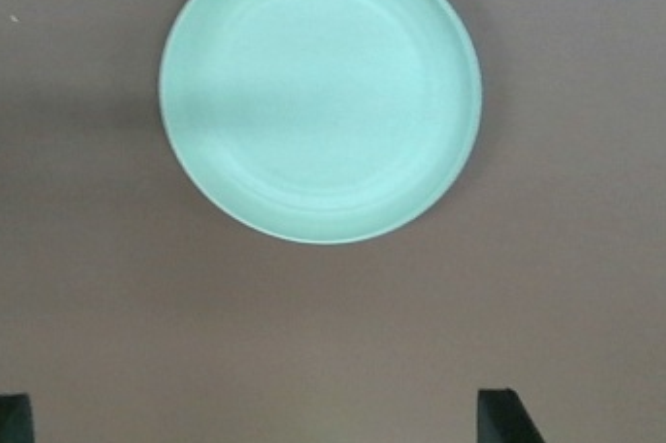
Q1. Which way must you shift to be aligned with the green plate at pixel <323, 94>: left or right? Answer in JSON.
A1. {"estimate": "right"}

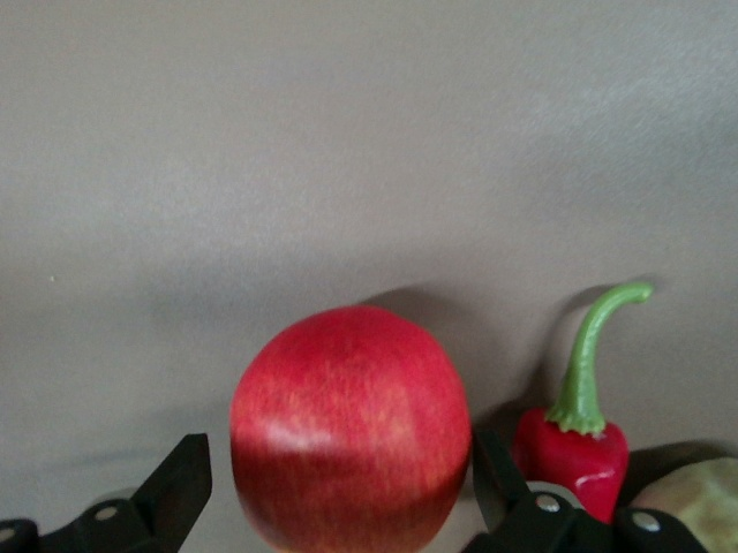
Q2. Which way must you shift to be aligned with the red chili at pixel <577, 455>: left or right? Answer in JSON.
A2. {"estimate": "right"}

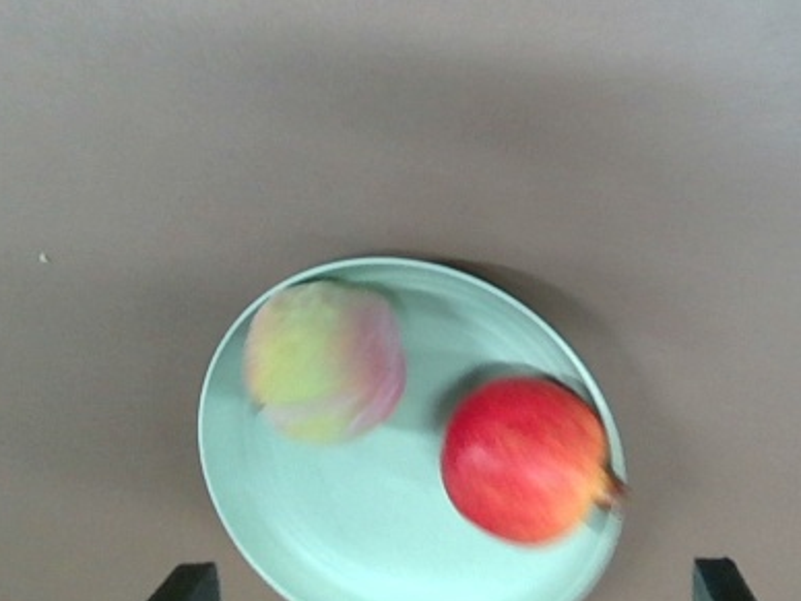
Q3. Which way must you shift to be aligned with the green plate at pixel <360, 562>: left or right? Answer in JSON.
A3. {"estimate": "left"}

